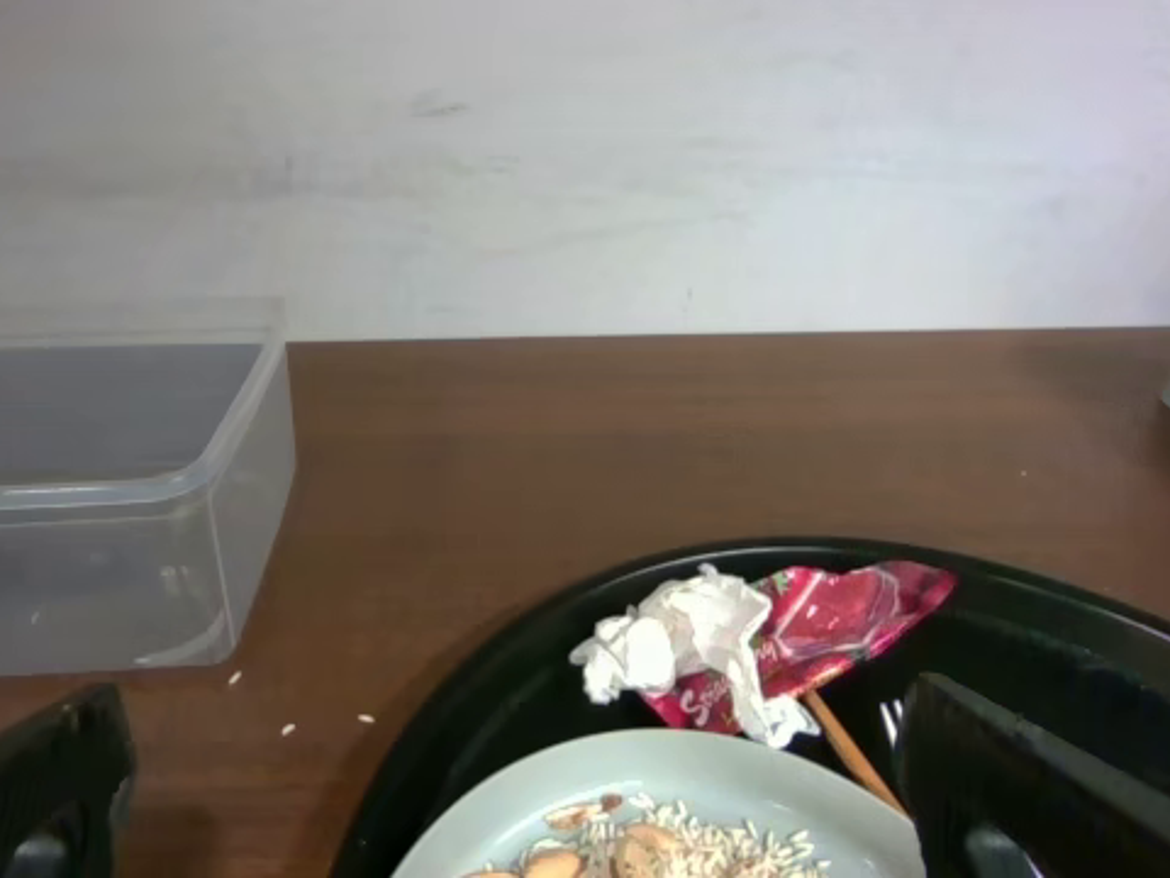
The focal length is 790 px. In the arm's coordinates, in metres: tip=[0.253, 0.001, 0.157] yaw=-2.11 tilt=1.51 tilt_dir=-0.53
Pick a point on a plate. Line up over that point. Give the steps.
Plate: pixel (469, 828)
Where the gripper would land: below the image
Gap right in the image ≈ -0.017 m
Gap up in the image ≈ 0.085 m
Image right, in the arm's axes = (cos(yaw), sin(yaw)) = (cos(-2.11), sin(-2.11)) = (-0.513, -0.858)
Image up, in the arm's axes = (-sin(yaw), cos(yaw)) = (0.858, -0.513)
Move = gap right × image right + gap up × image up = -0.017 × (-0.513, -0.858) + 0.085 × (0.858, -0.513) = (0.082, -0.029) m
Goal = tip + move = (0.253, 0.001) + (0.082, -0.029) = (0.335, -0.028) m
Length of the move = √(0.082² + (-0.029)²) = 0.087 m
Lined up before the move (within 0.02 m)? 0.087 ≥ 0.02, so no
